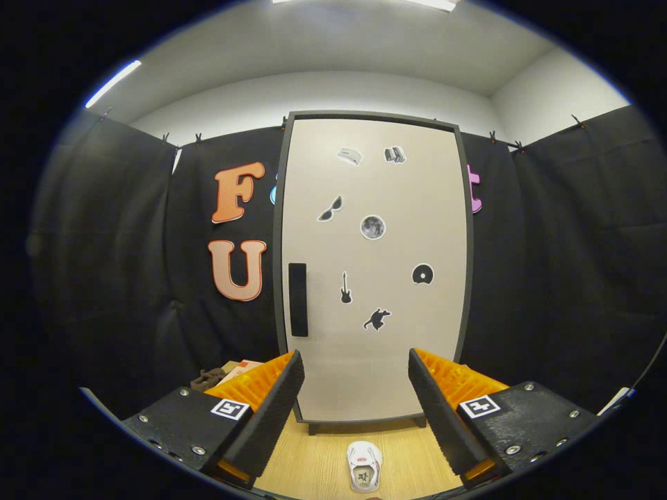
Prompt: Compute the depth of the black vertical handle at (298,299) in camera coordinates. [m]
Response: Approximately 0.333 m.

Prompt: Determine whether the spot at pixel (344,429) is positioned farther from the camera than the tall light-coloured shoe cabinet at (372,271). Answer yes or no.
Response: Yes.

Prompt: Of the spot at pixel (458,192) and the spot at pixel (224,354), which sits deeper in the scene?
Response: The spot at pixel (224,354) is the more distant one.

Prompt: Quick one: depth of the spot at pixel (309,420) in m?
Response: That's 0.364 m.

Prompt: distance camera the spot at pixel (347,240)
[m]
Response: Estimated at 0.344 m.

